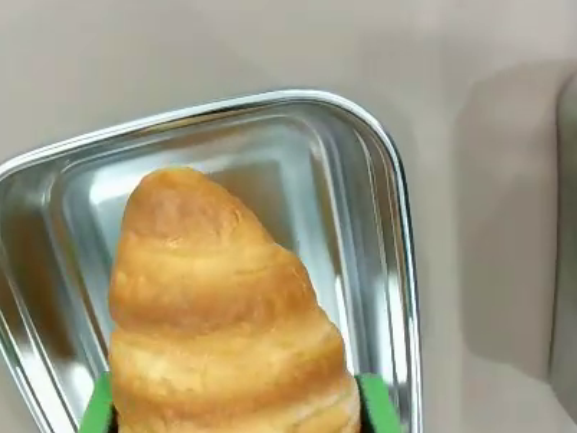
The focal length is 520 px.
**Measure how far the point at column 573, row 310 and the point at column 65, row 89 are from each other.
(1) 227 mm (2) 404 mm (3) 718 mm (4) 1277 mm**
(1)

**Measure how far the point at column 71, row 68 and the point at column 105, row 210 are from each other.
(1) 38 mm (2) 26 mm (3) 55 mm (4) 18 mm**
(3)

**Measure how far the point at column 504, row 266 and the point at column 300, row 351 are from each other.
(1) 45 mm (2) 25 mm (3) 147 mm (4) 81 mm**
(3)

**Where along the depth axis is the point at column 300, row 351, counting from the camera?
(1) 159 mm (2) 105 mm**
(2)

